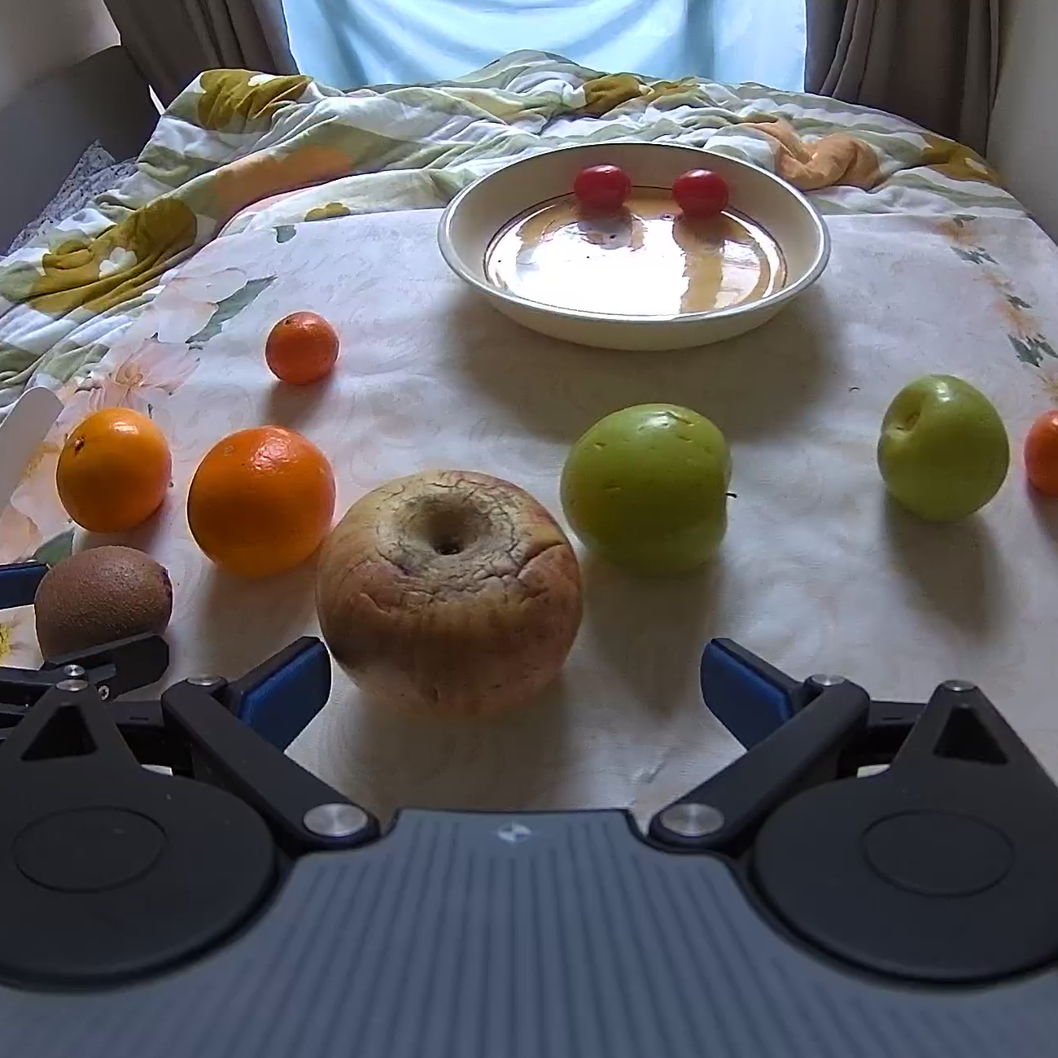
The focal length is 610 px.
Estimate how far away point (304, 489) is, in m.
0.200
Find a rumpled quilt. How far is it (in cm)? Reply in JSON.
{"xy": [356, 138], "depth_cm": 80.8}
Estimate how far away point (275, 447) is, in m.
0.203
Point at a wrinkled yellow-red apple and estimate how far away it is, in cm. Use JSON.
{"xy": [450, 590], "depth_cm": 13.7}
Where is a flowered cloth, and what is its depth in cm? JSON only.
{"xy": [828, 586], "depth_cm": 18.3}
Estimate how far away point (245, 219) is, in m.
0.760
